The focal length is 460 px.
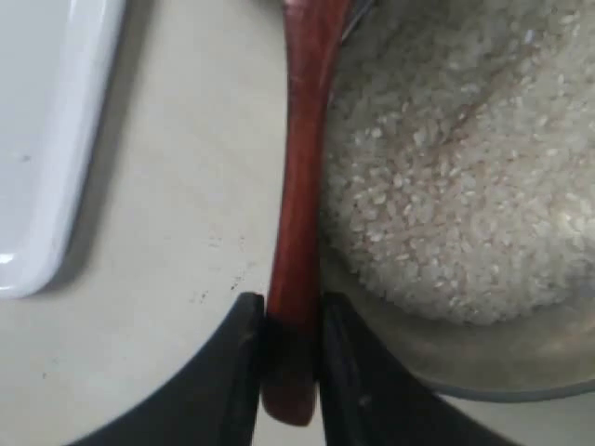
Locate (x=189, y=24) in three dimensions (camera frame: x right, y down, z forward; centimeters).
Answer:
(-3.8, -6.4, 16.5)

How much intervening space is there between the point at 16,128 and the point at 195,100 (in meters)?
0.071

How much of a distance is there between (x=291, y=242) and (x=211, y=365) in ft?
0.103

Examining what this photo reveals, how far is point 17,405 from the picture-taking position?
0.762 feet

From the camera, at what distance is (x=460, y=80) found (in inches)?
5.21

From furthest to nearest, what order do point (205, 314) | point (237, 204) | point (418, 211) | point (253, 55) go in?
point (205, 314), point (237, 204), point (253, 55), point (418, 211)

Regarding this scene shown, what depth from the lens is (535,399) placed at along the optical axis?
0.459 feet

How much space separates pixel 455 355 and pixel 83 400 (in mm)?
182

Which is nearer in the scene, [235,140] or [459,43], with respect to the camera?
[459,43]

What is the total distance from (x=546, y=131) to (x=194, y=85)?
0.121 metres

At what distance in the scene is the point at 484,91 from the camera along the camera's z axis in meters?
0.139

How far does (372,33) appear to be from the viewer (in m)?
0.119

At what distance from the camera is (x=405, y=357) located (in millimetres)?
143

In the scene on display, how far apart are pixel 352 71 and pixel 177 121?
82mm

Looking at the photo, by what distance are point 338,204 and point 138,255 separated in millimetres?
104

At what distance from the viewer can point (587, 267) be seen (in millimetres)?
155

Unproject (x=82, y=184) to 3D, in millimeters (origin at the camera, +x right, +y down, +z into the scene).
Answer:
(-85, -8, 184)

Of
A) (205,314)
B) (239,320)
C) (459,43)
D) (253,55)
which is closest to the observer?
(239,320)

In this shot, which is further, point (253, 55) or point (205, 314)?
point (205, 314)

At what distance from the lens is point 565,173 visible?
14.5 centimetres

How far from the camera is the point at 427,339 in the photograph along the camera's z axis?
0.509 feet

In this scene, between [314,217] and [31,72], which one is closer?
[314,217]

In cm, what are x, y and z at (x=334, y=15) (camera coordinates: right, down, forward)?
(0.8, -3.7, 9.1)
